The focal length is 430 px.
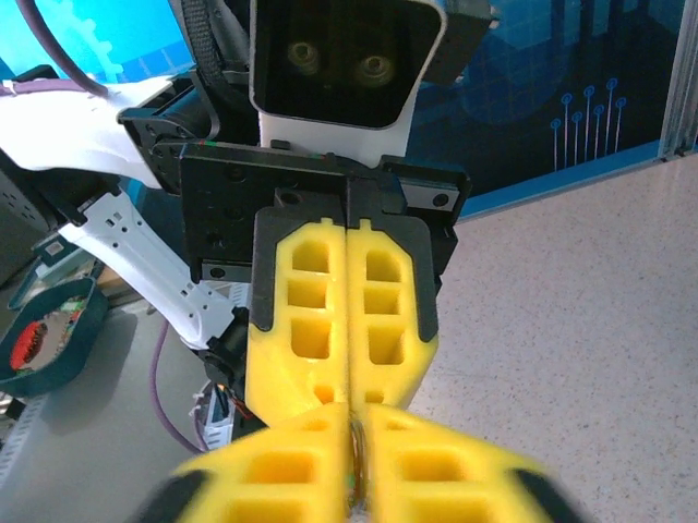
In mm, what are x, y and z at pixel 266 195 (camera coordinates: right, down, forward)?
(-27, -23, 139)

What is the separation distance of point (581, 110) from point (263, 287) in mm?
792

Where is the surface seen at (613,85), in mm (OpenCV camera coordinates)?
(437, -300, 701)

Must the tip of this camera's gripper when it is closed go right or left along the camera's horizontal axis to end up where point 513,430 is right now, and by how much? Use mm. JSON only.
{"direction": "right", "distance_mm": 179}

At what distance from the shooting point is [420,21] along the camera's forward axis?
0.329 feet

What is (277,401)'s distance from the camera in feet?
0.345

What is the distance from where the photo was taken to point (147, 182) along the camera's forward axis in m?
0.283

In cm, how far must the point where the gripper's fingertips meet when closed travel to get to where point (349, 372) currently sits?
1.5

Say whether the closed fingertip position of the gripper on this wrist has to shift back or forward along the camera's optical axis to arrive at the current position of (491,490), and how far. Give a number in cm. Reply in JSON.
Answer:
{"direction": "back", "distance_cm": 3.5}

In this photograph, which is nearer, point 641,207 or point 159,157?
point 159,157

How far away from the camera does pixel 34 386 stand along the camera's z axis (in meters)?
0.724

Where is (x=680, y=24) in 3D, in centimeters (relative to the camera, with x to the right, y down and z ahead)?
(50.5, -37.0, 64.9)

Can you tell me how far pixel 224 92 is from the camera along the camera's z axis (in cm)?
20.7

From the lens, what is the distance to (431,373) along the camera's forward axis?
557 millimetres

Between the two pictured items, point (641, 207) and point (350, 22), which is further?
point (641, 207)

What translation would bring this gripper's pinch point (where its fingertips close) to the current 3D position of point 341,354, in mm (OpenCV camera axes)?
(-4, -13, 12)

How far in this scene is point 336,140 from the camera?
149mm

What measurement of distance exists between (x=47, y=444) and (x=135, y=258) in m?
0.452

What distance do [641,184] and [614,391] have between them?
394 mm

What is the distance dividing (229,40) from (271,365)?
144 mm

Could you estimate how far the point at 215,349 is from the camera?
49.5 cm

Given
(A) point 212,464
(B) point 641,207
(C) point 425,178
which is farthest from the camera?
(B) point 641,207

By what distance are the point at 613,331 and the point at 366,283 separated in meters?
0.520

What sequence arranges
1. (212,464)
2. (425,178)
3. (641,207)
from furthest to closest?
(641,207) → (425,178) → (212,464)

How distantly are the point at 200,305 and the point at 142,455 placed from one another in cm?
28.2

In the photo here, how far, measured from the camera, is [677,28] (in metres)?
0.653

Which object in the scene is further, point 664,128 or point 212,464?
point 664,128
